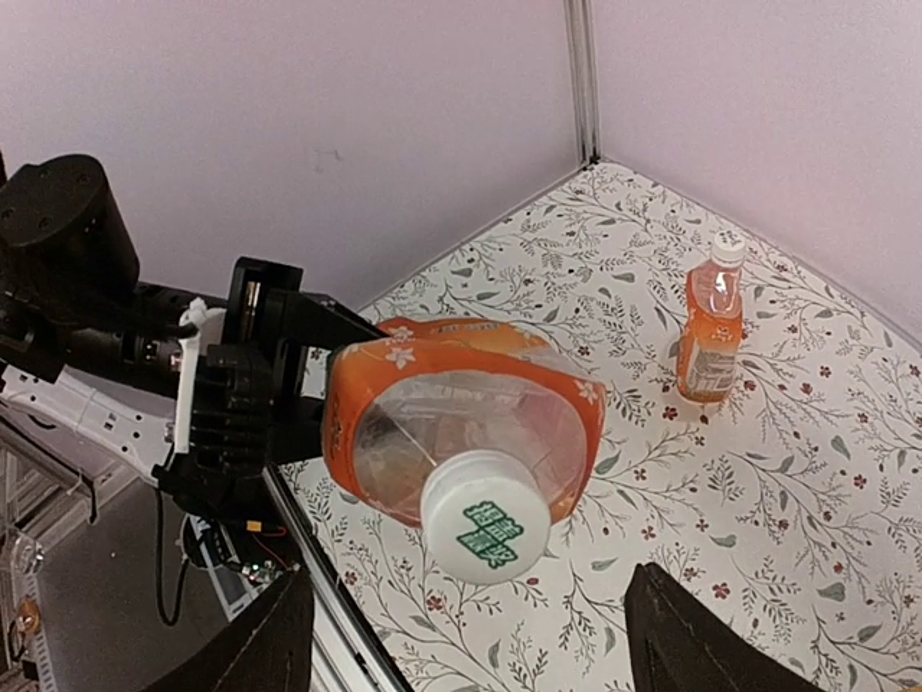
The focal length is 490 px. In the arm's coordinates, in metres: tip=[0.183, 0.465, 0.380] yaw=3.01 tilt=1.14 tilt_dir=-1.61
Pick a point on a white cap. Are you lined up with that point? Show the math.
White cap: pixel (484, 512)
Spot straight below the gripper: (553, 660)
Error right in the image: about 0.004 m
Error up in the image: about 0.019 m
Image right, in the arm's axes = (cos(yaw), sin(yaw)) = (cos(3.01), sin(3.01)) = (-0.991, 0.131)
Image up, in the arm's axes = (-sin(yaw), cos(yaw)) = (-0.131, -0.991)
Move = error right * image right + error up * image up = 0.004 * (-0.991, 0.131) + 0.019 * (-0.131, -0.991) = (-0.006, -0.018) m
Goal = tip + move = (0.183, 0.465) + (-0.006, -0.018) = (0.177, 0.447) m
Length of the move = sqrt((-0.006)^2 + (-0.018)^2) = 0.019 m
Lined up (within 0.02 m)? 0.019 < 0.02, so yes
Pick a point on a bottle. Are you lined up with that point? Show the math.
Bottle: pixel (712, 335)
Spot straight below the gripper: (553, 660)
Error right in the image: about 0.174 m
Error up in the image: about 0.235 m
Image right, in the arm's axes = (cos(yaw), sin(yaw)) = (cos(3.01), sin(3.01)) = (-0.991, 0.131)
Image up, in the arm's axes = (-sin(yaw), cos(yaw)) = (-0.131, -0.991)
Move = error right * image right + error up * image up = 0.174 * (-0.991, 0.131) + 0.235 * (-0.131, -0.991) = (-0.203, -0.210) m
Goal = tip + move = (0.183, 0.465) + (-0.203, -0.210) = (-0.020, 0.255) m
Length of the move = sqrt((-0.203)^2 + (-0.210)^2) = 0.292 m
Lined up (within 0.02 m)? 0.292 >= 0.02, so no
